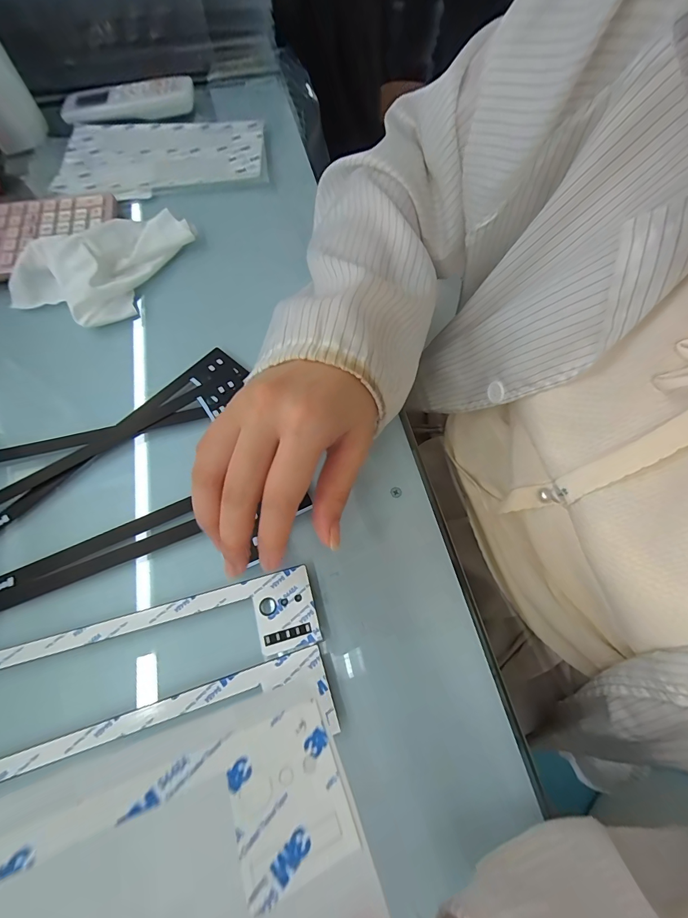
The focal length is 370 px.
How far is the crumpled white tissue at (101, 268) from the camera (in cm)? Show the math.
Opposite edges: (8, 287), (196, 238)
True span ≈ 18.2 cm
Span in the image = √((196 - 8)² + (287 - 238)²) = 194 px
Depth = focal length × true span / span in the image = 370 × 18.2 / 194 = 34.7 cm
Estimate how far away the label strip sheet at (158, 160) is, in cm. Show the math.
Opposite edges: (52, 179), (267, 174)
True span ≈ 25.3 cm
Span in the image = √((267 - 52)² + (179 - 174)²) = 215 px
Depth = focal length × true span / span in the image = 370 × 25.3 / 215 = 43.5 cm
